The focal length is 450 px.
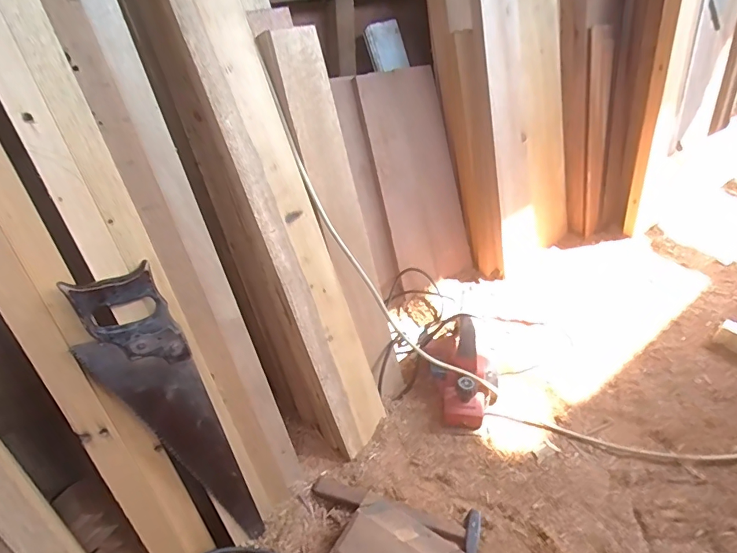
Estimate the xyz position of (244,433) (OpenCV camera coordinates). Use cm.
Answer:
(-19.1, 24.2, 69.8)

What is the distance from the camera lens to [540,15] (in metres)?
1.178

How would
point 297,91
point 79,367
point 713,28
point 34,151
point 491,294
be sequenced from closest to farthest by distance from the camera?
point 34,151
point 79,367
point 297,91
point 491,294
point 713,28

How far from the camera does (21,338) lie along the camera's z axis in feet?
1.562

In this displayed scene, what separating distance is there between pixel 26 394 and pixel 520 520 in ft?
2.673

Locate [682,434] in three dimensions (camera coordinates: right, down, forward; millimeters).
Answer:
(609, 305, 877)

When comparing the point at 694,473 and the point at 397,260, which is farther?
the point at 397,260

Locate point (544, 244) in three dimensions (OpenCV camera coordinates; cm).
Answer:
(52.3, -9.5, 134.6)

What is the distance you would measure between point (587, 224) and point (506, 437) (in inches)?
33.20

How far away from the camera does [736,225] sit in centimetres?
142.4

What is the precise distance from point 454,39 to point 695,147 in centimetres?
101.1

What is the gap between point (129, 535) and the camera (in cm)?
70.6

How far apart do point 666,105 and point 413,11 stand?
75.1 cm

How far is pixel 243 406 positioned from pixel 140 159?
1.243ft

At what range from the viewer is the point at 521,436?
2.858ft

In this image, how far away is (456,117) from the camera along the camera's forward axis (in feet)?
3.963

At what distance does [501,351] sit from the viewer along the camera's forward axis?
1.009 m

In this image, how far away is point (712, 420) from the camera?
0.901 m

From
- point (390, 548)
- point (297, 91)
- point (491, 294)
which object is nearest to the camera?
point (390, 548)

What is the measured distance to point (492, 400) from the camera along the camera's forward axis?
3.047 feet

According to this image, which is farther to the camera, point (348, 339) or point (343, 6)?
point (343, 6)

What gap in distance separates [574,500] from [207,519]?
0.603 meters

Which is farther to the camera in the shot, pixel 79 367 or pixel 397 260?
pixel 397 260
